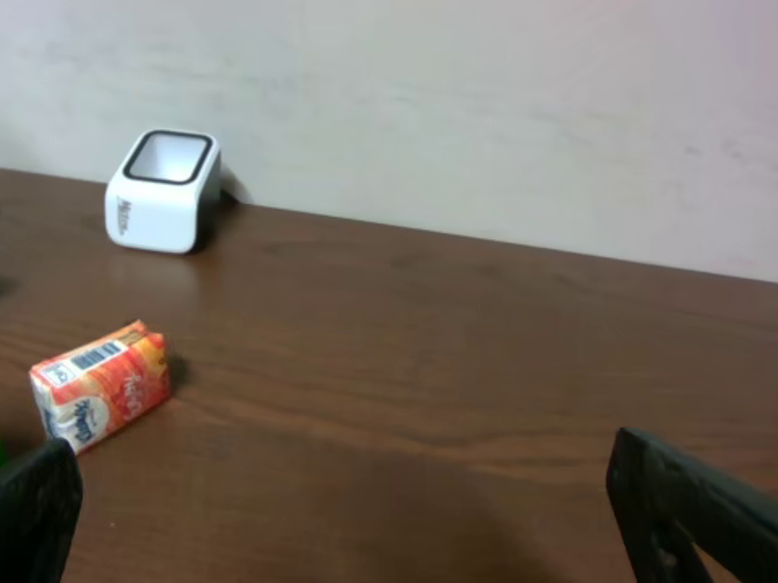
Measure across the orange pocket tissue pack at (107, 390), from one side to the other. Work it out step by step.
Real span ≈ 5.2 cm
Edge pixels: (87, 344), (123, 426)
Span in pixels = √((123 - 87)² + (426 - 344)²) = 90 px
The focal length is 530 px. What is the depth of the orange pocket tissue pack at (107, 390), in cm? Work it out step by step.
Distance = focal length · real span / span in pixels = 530 · 5.2 / 90 = 30.6 cm
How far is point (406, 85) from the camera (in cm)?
54.5
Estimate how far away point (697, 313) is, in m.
0.504
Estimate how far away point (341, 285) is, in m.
0.483
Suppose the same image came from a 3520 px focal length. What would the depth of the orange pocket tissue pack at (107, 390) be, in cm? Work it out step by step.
Distance = focal length · real span / span in pixels = 3520 · 5.2 / 90 = 203.4 cm
